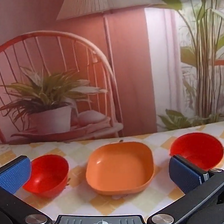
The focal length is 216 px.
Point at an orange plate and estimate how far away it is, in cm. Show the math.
Position in the image: (120, 169)
Opposite edges: (85, 170), (155, 166)
Apparent span = sqrt((155 - 85)^2 + (170 - 166)^2) = 70 px
Real span: about 15.1 cm
Distance = focal length * real span / apparent span = 216 * 15.1 / 70 = 46.6 cm
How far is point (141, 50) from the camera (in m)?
0.573
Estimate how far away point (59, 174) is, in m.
0.472
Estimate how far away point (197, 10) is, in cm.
51.8
